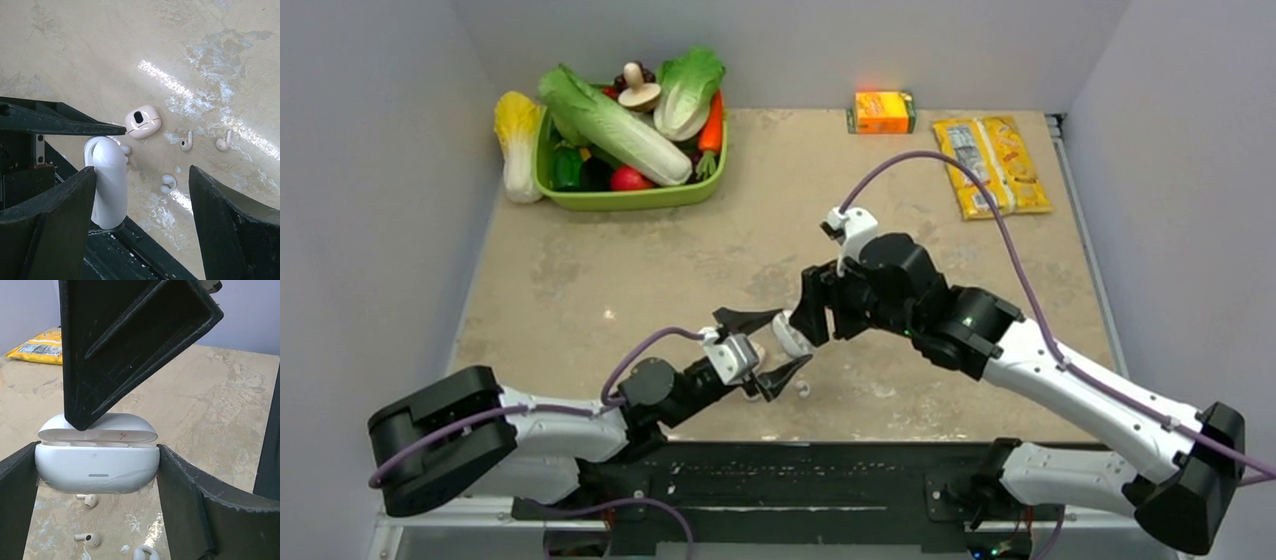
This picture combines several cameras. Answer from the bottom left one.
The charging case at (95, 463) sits 0.027m from the gripper's fingertips.
